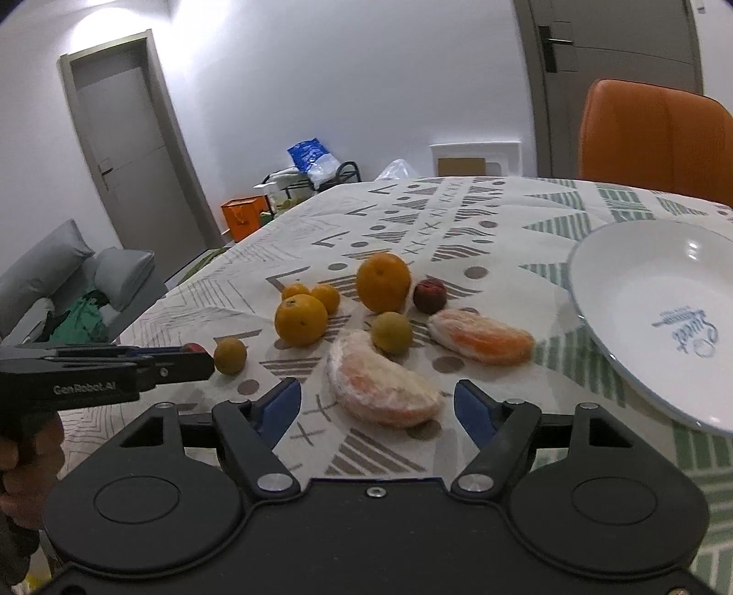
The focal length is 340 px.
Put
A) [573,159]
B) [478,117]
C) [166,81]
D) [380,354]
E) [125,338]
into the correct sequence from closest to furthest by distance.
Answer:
[380,354] → [125,338] → [573,159] → [478,117] → [166,81]

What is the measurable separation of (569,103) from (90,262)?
2.690 metres

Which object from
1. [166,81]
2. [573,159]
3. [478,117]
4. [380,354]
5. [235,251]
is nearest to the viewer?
[380,354]

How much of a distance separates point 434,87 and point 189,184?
78.85 inches

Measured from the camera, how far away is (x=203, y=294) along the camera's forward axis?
35.0 centimetres

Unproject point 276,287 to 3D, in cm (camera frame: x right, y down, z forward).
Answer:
(-9.5, -1.5, 31.7)

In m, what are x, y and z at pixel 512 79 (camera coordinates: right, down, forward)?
(0.618, -1.013, 1.220)

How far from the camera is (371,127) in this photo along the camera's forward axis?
1.700 metres

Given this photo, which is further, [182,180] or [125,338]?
[182,180]

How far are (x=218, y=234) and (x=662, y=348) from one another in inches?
116.00

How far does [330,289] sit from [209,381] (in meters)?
0.119

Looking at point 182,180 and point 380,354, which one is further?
point 182,180

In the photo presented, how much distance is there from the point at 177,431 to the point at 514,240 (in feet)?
0.967

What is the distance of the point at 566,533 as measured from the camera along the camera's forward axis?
39 millimetres

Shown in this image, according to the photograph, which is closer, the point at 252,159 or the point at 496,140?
the point at 496,140

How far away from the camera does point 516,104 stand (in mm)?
1288

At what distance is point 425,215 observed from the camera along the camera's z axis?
1.255 ft

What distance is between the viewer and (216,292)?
34.7 cm

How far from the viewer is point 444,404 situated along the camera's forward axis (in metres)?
0.177

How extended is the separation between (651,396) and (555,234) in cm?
21.2

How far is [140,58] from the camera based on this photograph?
169.3cm

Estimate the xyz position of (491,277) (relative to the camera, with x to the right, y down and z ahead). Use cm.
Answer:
(9.0, -2.0, 25.5)

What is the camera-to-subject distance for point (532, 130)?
1329 millimetres
